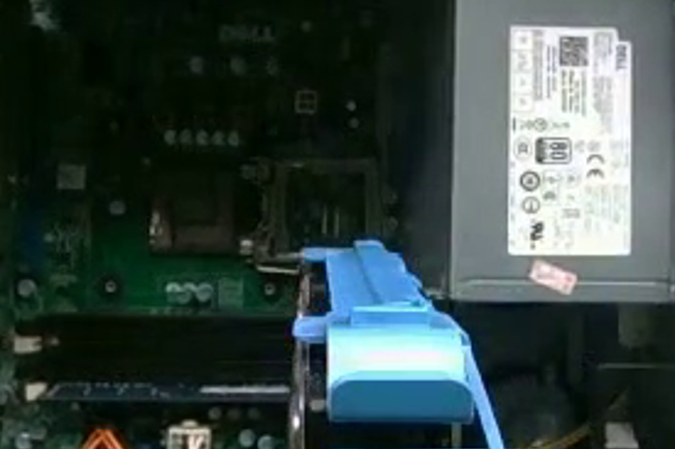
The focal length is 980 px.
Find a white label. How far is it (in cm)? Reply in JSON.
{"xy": [573, 74], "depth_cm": 33.1}
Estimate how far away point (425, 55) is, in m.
0.383
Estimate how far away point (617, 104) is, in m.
0.332
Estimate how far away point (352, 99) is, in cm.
46.4
